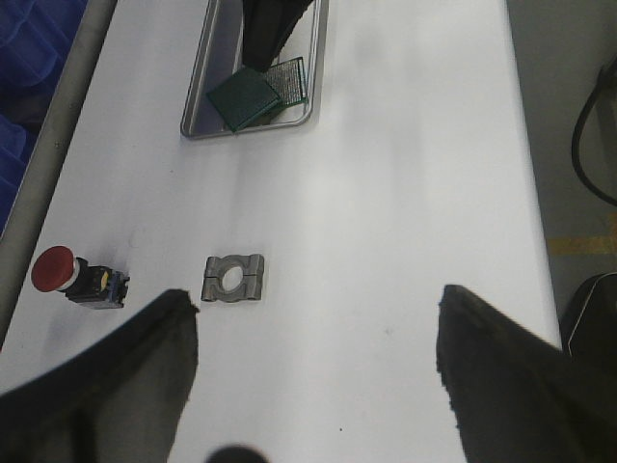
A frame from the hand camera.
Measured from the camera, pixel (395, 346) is 0.344 meters away.
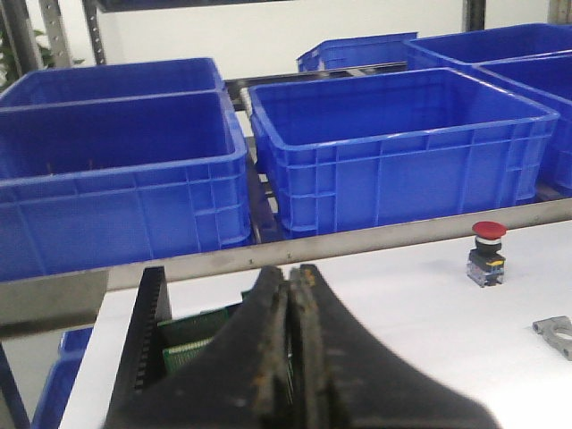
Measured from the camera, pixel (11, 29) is 1.144 meters away.
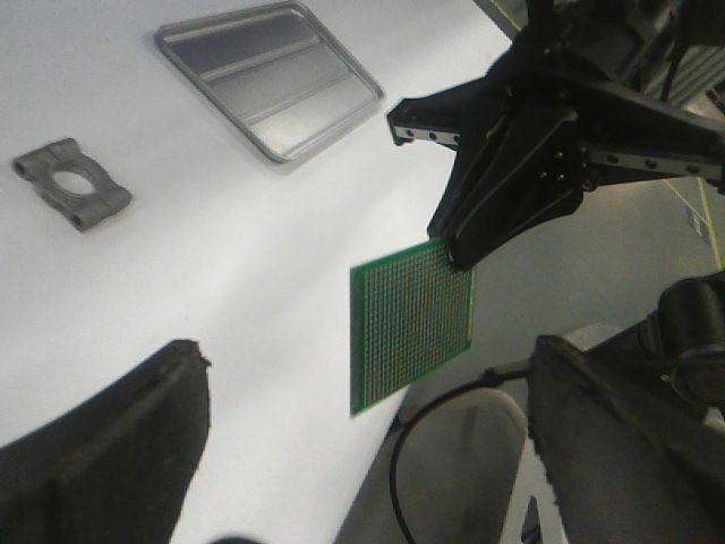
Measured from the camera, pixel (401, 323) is 0.209 meters away.
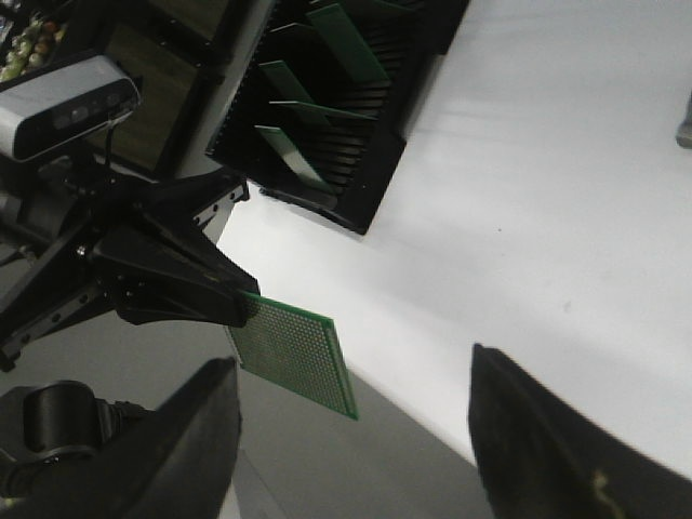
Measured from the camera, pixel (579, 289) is 0.321 meters away.
